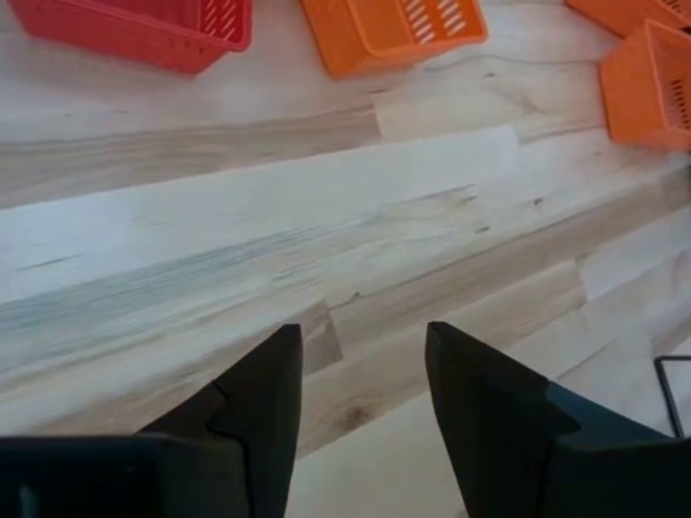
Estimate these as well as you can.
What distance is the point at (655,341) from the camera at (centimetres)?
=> 48.7 cm
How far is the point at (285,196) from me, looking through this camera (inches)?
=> 11.6 in
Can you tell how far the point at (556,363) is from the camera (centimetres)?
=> 40.3 cm
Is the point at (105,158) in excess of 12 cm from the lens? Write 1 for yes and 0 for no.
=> 1
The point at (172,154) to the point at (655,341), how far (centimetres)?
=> 49.4 cm
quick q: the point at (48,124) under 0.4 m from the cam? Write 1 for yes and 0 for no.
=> 1
